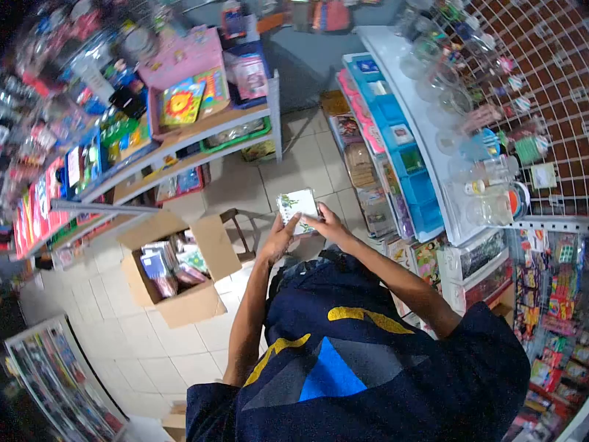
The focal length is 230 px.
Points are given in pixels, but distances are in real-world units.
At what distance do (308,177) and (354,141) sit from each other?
0.351 meters

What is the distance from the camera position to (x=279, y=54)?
4.219 ft

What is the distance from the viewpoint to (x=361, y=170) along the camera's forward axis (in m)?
1.251

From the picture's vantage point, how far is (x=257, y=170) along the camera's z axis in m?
1.342

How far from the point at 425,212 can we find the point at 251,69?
0.827 metres

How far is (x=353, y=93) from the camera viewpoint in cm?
94.6

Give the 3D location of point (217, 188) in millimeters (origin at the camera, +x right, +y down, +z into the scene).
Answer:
(-478, -199, 1344)

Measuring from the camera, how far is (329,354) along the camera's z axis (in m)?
0.256

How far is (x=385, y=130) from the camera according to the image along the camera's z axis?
761mm

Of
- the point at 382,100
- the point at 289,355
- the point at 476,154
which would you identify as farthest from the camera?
the point at 382,100

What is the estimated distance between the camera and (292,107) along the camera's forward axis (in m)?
1.341

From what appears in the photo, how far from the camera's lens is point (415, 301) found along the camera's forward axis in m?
0.372

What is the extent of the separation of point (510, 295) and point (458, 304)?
385 millimetres

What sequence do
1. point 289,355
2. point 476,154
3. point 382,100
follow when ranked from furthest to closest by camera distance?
point 382,100
point 476,154
point 289,355

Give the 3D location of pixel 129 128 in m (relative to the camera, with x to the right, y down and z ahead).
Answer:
(-0.583, -0.321, 0.587)

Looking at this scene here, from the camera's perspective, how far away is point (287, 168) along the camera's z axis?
1.357m

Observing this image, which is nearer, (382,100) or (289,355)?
(289,355)

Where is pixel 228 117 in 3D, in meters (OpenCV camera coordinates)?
(-0.213, -0.326, 0.647)

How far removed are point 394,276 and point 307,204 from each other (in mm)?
260

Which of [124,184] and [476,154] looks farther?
[124,184]

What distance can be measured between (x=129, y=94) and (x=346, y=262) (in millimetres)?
887

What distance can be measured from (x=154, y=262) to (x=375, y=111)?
0.980 metres
